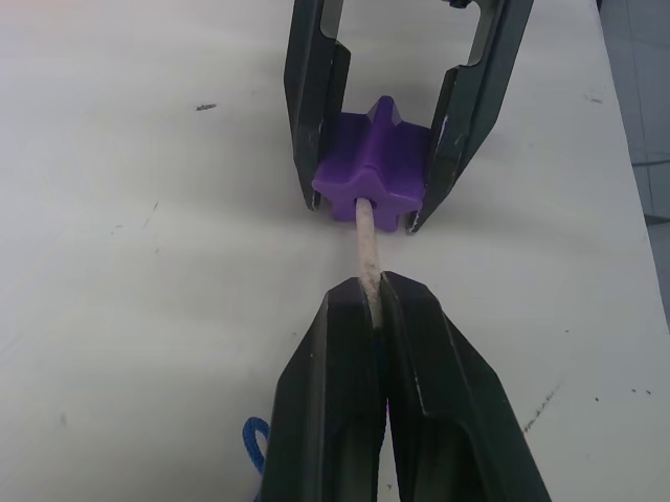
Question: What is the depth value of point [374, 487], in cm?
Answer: 6.0 cm.

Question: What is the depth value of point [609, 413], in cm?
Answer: 11.7 cm.

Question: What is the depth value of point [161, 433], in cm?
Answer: 11.0 cm.

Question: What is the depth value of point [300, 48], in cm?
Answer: 11.0 cm.

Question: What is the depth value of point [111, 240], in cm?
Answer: 13.8 cm.

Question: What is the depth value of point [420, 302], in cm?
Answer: 7.7 cm.

